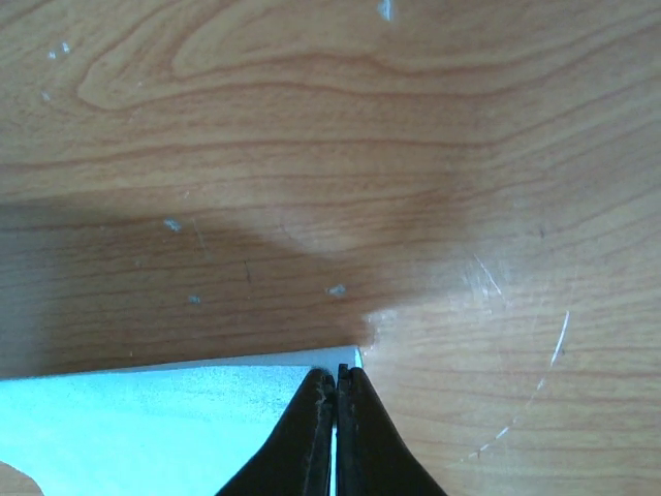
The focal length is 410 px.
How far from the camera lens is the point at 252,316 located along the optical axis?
11.8 centimetres

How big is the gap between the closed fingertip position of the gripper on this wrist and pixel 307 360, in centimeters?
2.2

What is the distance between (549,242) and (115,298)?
0.401ft

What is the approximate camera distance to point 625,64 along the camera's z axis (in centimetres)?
8.2

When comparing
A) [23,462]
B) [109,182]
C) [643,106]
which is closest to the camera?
[643,106]

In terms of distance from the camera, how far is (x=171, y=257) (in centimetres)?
11.3

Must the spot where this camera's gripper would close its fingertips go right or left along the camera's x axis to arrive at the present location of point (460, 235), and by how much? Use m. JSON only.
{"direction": "right", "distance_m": 0.031}

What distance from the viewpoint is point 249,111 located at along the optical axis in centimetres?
9.5

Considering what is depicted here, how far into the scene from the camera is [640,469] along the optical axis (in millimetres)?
121

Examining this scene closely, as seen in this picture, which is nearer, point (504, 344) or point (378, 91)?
point (378, 91)

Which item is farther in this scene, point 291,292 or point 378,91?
point 291,292

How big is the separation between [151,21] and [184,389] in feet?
0.317

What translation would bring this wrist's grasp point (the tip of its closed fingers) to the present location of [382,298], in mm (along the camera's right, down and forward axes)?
(13, -18, 14)

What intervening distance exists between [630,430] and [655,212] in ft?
0.220

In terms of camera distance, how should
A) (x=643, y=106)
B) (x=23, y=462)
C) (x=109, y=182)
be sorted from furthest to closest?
(x=23, y=462) > (x=109, y=182) > (x=643, y=106)

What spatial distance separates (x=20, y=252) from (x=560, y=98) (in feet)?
0.492

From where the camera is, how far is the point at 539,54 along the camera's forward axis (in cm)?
8.3

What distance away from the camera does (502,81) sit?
8.6cm

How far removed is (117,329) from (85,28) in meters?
0.084

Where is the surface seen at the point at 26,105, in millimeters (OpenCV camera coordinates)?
(-77, -36, 102)

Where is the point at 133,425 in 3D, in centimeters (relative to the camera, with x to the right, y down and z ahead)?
(-6.2, 5.7, 12.7)

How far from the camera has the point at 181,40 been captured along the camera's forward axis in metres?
0.091

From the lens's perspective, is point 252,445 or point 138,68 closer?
point 138,68

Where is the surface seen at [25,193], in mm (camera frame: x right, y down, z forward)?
(-85, -15, 112)

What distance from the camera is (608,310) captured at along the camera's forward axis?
0.338ft

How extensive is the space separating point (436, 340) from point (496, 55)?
0.073 meters

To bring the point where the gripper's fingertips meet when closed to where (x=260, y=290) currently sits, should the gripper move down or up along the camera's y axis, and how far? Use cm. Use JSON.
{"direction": "up", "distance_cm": 2.0}
